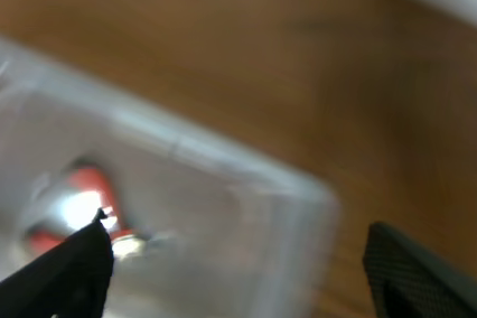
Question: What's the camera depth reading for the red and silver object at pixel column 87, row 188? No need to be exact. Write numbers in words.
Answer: thirty-three centimetres

